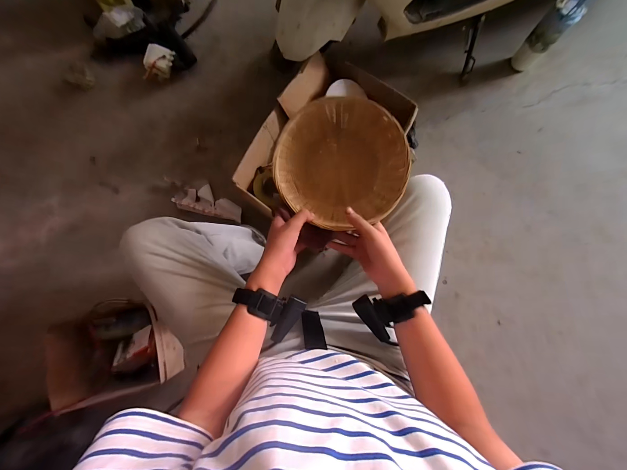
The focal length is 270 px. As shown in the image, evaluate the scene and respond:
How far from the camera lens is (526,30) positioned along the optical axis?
0.964 metres

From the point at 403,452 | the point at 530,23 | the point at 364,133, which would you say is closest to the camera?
the point at 403,452

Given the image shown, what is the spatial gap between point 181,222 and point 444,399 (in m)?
0.569

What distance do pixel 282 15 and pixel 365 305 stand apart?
2.698 feet

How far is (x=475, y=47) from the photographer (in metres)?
0.997

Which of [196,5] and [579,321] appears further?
[196,5]

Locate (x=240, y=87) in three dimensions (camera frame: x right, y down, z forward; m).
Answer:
(-0.285, -0.577, 1.053)

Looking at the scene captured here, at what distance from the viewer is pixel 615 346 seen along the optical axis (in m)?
0.956

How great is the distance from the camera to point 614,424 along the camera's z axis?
2.672 feet

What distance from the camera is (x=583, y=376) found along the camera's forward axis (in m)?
0.860

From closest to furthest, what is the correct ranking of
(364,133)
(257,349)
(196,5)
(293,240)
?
(257,349) → (293,240) → (364,133) → (196,5)

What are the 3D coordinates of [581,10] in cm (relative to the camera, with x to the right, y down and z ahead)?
(81.3, -68.2, 81.7)

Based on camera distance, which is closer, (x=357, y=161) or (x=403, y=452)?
(x=403, y=452)

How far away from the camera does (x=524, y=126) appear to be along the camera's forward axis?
1.003 m

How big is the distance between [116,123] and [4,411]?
3.749 ft

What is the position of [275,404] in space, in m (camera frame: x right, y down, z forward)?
(-0.030, 0.138, 0.218)

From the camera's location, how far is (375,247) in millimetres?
396

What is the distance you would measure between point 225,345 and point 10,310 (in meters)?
1.157

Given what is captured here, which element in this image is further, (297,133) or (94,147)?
(94,147)

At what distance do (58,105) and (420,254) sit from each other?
1.397m

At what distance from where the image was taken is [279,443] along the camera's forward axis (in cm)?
18.1

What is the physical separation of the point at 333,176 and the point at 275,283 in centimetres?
22.1

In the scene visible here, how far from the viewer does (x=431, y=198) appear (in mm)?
512
